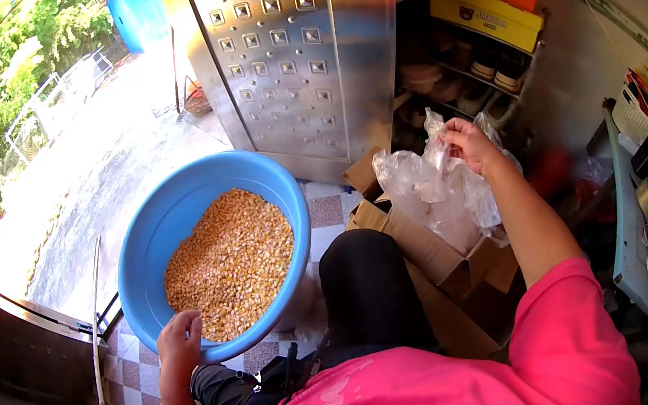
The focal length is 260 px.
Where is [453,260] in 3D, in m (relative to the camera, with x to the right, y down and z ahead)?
(0.246, 0.109, 0.447)

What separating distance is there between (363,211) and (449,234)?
26.7 cm

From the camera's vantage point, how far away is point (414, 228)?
499 mm

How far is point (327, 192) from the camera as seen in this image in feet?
3.601

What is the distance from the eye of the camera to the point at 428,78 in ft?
2.419

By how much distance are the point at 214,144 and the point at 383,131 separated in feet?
4.410

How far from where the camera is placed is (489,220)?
0.427 metres

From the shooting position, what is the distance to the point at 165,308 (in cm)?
48.8

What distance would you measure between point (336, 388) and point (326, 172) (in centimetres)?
98.8

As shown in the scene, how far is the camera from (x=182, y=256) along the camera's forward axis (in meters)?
0.598

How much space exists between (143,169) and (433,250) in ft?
7.145

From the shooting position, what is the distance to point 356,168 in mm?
700

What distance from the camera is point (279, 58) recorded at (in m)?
0.642

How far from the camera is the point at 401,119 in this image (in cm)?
97.1

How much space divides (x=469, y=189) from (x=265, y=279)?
460 millimetres

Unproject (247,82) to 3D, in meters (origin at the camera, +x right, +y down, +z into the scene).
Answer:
(-0.243, -0.380, 0.743)

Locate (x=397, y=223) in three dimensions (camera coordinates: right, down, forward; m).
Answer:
(0.152, 0.044, 0.529)

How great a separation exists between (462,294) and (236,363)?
716 millimetres
